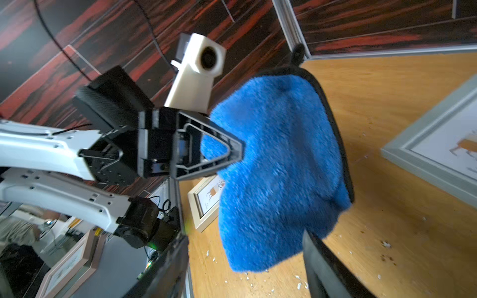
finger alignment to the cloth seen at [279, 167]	Right by 1.0 inches and up by 0.8 inches
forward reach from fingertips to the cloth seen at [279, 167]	1.7 inches
